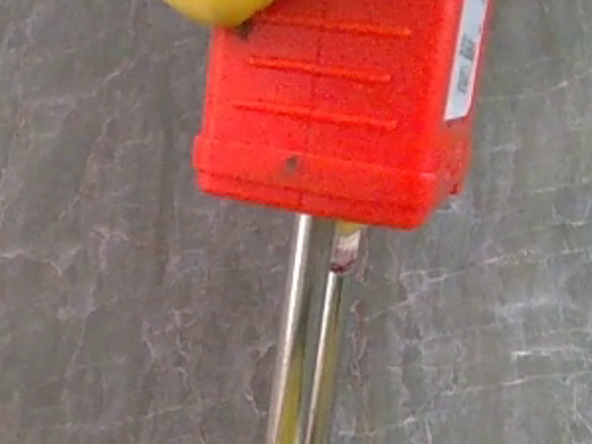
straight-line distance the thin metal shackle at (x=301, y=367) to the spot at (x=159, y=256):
214 millimetres
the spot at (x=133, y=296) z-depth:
282 millimetres
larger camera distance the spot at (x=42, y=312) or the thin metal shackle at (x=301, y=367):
The spot at (x=42, y=312)
